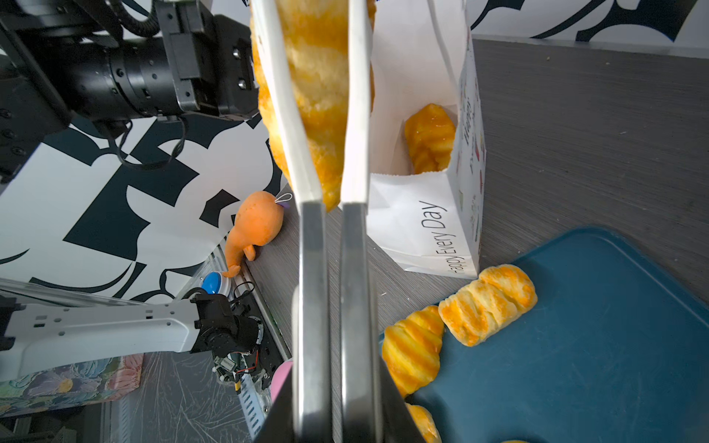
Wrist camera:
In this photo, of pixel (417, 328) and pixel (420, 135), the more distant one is pixel (420, 135).
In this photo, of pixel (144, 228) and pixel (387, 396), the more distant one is pixel (144, 228).
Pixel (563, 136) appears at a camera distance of 0.370 meters.
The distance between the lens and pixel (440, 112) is 0.370 meters.
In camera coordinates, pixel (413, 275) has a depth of 0.406 meters.
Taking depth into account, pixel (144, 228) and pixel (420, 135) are 0.644 meters apart.
